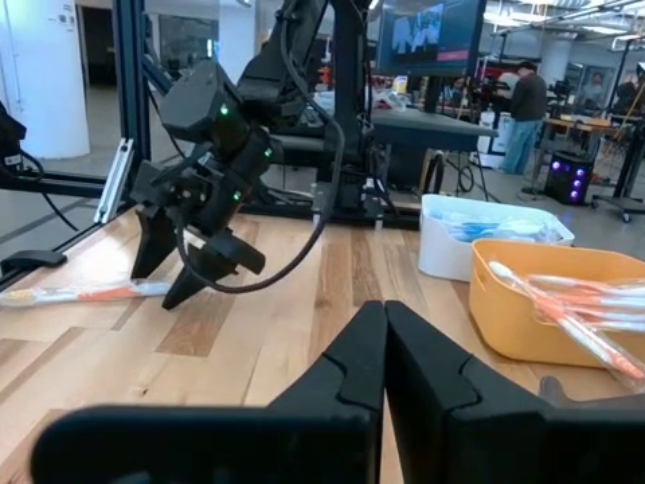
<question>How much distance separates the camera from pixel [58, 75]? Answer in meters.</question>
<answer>3.540 m</answer>
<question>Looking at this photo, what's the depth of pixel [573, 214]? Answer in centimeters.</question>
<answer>396.5 cm</answer>
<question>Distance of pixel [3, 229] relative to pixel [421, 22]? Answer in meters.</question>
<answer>2.661 m</answer>
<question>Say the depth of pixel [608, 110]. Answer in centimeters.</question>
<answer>389.0 cm</answer>
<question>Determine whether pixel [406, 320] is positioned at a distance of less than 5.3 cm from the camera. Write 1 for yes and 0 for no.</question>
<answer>0</answer>
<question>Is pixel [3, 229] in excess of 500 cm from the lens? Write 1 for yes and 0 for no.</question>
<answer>0</answer>
